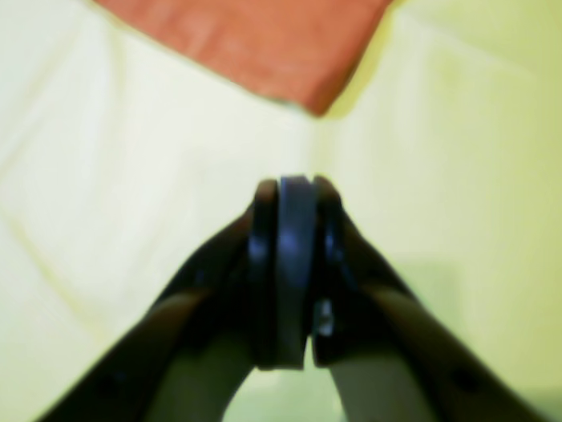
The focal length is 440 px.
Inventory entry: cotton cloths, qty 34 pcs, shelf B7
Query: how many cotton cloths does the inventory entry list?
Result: The entry lists 34 pcs.
Query: What is the distance between the camera and the yellow cloth near (x=7, y=169)? Tell me briefly.
Result: Somewhere near 27.8 cm.
Query: Please compute the straight-line distance between the point near (x=232, y=0) and the yellow cloth near (x=7, y=169). Tell me briefly.
Result: Looks like 17.5 cm.
Query: So how far away from us is the point near (x=232, y=0) in this picture? Answer in a sentence.
Result: That's 24.6 cm.
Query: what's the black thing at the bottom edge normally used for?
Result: It's a gripper, used for grasping and picking up objects.
Query: How far is the spot at (x=158, y=347) away from the spot at (x=446, y=84)? Tell me briefly.
Result: Approximately 19.0 cm.
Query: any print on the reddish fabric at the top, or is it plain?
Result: Plain, no visible print
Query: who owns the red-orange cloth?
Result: Can't tell from the photo
